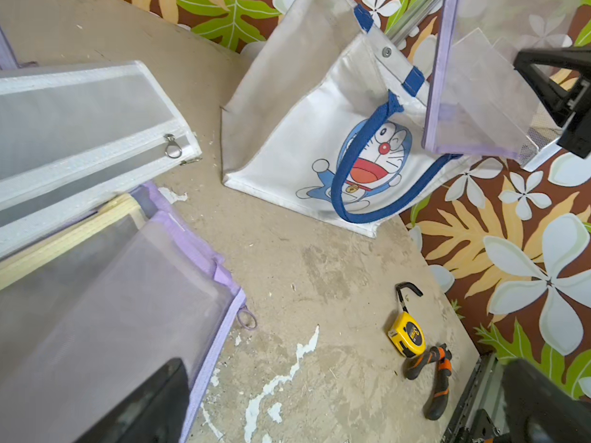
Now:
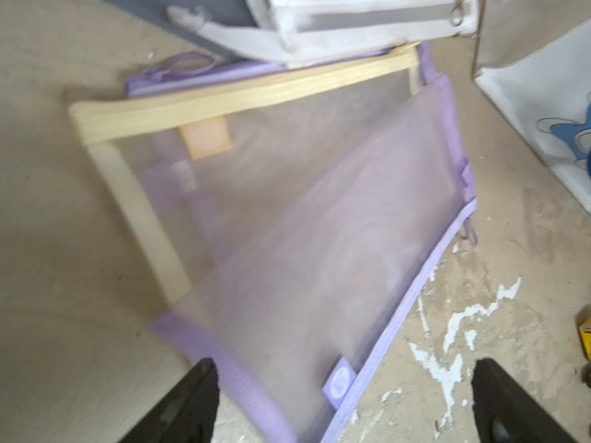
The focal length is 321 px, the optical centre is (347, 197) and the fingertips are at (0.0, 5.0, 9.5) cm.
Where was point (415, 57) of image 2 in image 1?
[134, 201]
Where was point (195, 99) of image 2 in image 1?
out of view
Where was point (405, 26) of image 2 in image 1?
[110, 182]
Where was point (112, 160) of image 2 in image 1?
out of view
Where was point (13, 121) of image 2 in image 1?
out of view
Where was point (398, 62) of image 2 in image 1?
[114, 214]
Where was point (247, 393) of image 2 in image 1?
out of view
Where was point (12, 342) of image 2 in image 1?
out of view
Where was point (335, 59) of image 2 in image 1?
[21, 247]
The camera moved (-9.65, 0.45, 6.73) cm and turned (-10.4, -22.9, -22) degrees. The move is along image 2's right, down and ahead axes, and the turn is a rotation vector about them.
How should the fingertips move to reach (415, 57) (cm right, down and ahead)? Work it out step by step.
Match in image 1: (134, 201)
Lens distortion: small
Corrected for the turn = (134, 201) rotated by (10.4, 22.9, 22) degrees = (303, 98)
Parallax in x = 303 - 415 = -112 px
Pixels from centre = 303 - 347 = -44 px
Depth = (focal length × move right - pixels from centre × move ahead) / parallax = (321 × (-9.65) - (-44) × 6.73) / (-112) = (-3097.65 - (-296.12)) / (-112) = -2801.53 / (-112) = 25.0 cm
Right of the camera ≈ 5.3 cm
Down from the camera ≈ -10.2 cm
From the fingertips = (right, down, depth) - fingertips = (5.3, -10.2, 25.0) - (0.0, 5.0, 9.5) = (5.3, -15.2, 15.5) cm
Between the fingers? no
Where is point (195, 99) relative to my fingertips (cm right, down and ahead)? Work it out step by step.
Match in image 1: out of view, so can't triangulate
Depth by eye ≈ 14.7 cm
Right of the camera ≈ -6.9 cm
Down from the camera ≈ -4.2 cm
From the fingertips = (right, down, depth) - fingertips = (-6.9, -4.2, 14.7) - (0.0, 5.0, 9.5) = (-6.9, -9.2, 5.2) cm
Between the fingers? no
